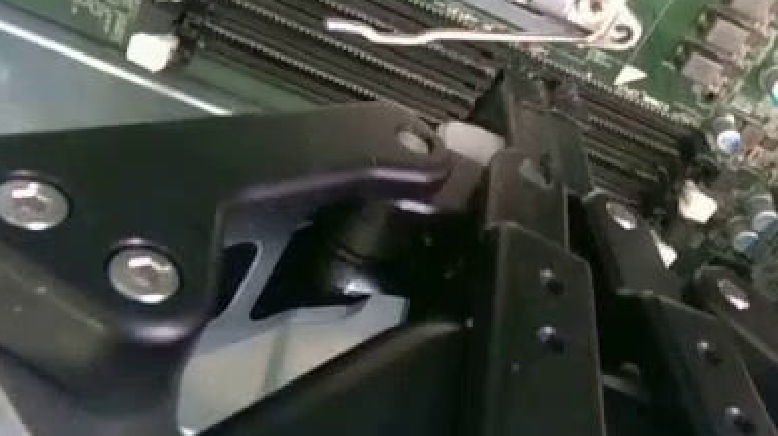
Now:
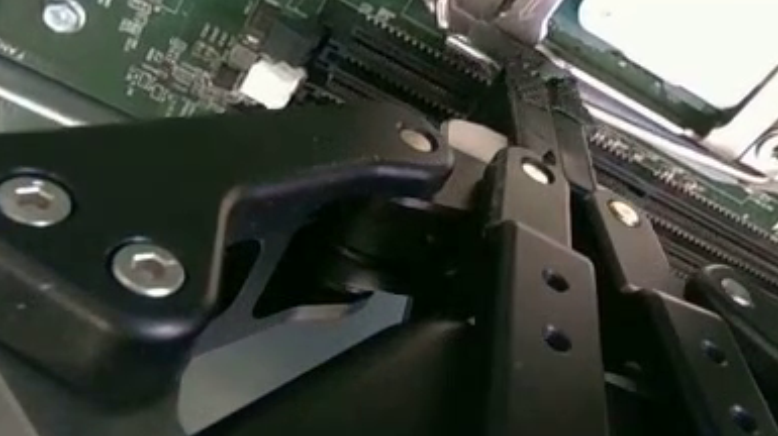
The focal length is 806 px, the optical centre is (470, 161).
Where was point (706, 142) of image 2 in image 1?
[535, 5]
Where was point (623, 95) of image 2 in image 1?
out of view
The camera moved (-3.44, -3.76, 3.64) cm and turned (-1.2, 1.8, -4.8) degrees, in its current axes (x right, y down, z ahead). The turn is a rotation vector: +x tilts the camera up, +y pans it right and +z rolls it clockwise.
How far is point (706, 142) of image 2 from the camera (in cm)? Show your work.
Same point in image 1: (535, 5)
Lens distortion: small
Corrected for the turn = (535, 5) rotated by (1.2, -1.8, 4.8) degrees = (523, -7)
Disparity in x = 523 - 706 = -183 px
Pixels from centre = 523 - 470 = 53 px
Depth = (focal length · move right - pixels from centre · move ahead) / disparity = (806 · (-3.44) - 53 · 3.64) / (-183) = (-2772.64 - 192.92) / (-183) = -2965.56 / (-183) = 16.2 cm
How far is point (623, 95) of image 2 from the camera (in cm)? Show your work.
Same point in image 1: out of view, so can't triangulate
Depth by eye ≈ 15.7 cm
